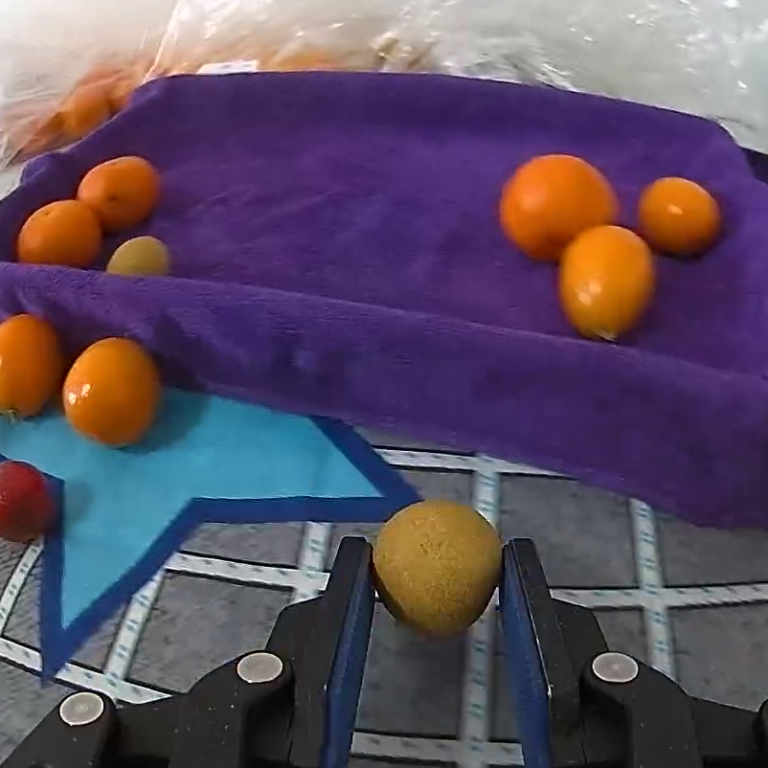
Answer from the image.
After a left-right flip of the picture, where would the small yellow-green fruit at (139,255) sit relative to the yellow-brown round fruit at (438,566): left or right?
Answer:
Right
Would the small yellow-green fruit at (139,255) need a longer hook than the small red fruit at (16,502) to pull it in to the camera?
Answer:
Yes
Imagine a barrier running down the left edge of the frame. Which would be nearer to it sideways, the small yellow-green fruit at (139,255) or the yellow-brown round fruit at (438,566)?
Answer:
The small yellow-green fruit
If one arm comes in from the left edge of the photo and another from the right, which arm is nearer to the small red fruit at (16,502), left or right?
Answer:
Left
